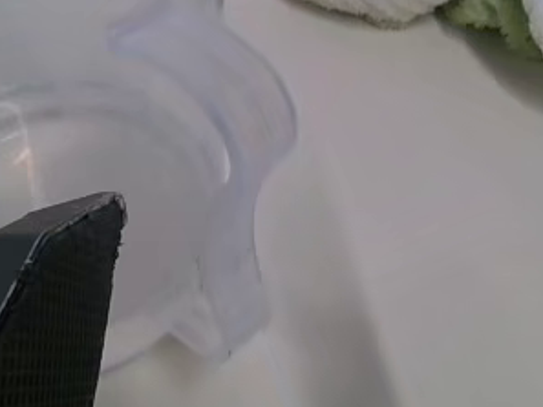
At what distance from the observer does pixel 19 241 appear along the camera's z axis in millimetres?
74

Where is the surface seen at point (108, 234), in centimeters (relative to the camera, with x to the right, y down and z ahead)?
(-2.1, 0.4, 9.4)

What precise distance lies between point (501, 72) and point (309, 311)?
0.414 feet

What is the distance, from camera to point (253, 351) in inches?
6.72

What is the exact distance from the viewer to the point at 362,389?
16.7 cm

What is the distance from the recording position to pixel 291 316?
0.18 metres

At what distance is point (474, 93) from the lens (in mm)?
244

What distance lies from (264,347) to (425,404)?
39 mm

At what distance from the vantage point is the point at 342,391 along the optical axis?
167mm

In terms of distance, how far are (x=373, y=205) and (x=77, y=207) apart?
4.97 inches

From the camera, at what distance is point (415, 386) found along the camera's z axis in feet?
0.56

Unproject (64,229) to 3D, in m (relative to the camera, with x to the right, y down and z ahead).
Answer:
(-0.023, 0.003, 0.079)

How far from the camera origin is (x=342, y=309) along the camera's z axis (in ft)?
0.59

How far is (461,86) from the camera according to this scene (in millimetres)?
246

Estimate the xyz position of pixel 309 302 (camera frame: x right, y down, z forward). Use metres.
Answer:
(0.010, 0.025, 0.181)
